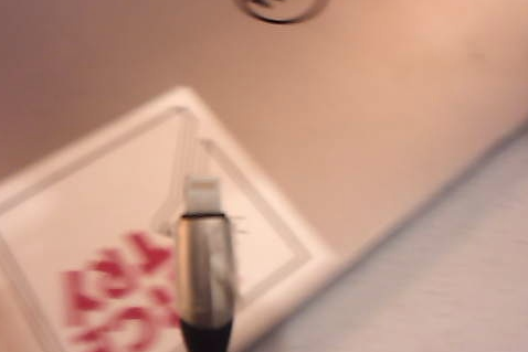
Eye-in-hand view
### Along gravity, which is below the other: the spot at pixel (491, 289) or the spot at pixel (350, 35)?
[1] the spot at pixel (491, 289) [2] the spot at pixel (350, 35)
[1] the spot at pixel (491, 289)

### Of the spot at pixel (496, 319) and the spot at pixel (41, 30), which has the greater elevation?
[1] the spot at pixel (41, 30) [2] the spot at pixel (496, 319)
[1] the spot at pixel (41, 30)

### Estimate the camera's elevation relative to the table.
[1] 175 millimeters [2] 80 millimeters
[1] 175 millimeters

